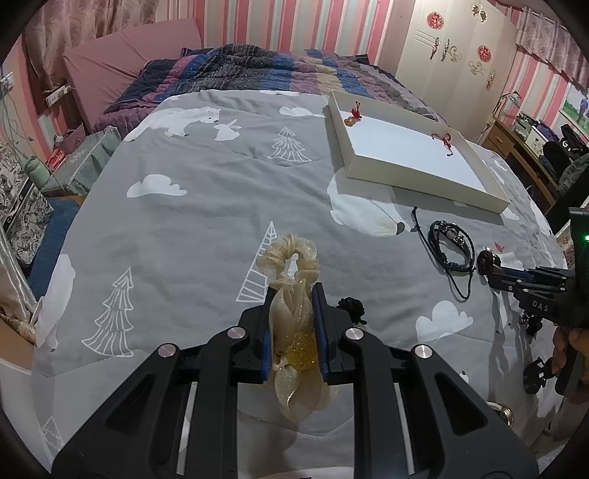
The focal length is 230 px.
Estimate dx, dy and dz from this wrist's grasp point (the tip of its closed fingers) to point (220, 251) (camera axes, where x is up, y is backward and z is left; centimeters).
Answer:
(2.2, -5.3, 6.1)

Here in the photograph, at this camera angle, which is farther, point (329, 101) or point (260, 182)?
point (329, 101)

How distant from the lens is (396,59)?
1.670 metres

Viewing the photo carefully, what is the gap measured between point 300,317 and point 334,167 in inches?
8.67

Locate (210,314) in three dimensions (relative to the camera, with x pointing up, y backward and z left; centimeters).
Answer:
(-5.8, -15.1, 6.1)

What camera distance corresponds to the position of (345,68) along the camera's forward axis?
60.45 inches

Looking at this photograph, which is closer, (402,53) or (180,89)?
(180,89)

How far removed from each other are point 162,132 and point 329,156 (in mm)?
254

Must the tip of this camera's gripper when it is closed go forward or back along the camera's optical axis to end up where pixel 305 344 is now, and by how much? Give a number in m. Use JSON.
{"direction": "back", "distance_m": 0.039}

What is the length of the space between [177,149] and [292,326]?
0.270 metres

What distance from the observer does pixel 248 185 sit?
0.761 ft

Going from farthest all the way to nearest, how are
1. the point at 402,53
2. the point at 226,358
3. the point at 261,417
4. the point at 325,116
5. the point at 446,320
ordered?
the point at 402,53, the point at 325,116, the point at 446,320, the point at 261,417, the point at 226,358

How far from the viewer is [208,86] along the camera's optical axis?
3.106ft

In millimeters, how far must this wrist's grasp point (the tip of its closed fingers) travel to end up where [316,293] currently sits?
28

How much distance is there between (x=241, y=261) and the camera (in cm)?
18.1

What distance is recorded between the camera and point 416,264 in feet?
0.664

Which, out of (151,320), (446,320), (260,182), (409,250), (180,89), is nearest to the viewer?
(151,320)

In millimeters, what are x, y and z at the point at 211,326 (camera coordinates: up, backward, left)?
(-65, -147, 59)

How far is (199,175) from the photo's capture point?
0.231 metres

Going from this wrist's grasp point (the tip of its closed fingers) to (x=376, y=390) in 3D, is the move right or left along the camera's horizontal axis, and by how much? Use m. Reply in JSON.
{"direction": "right", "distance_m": 0.022}

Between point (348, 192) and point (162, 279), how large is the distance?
0.205 m

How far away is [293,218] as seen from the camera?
21.5 cm

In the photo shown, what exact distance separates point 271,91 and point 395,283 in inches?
16.67

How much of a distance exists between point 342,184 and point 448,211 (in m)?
0.159

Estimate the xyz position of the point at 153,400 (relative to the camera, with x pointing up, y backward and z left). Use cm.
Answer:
(-4.3, -3.9, 3.6)

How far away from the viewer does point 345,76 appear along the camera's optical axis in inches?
52.41

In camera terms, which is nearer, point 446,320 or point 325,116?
point 446,320
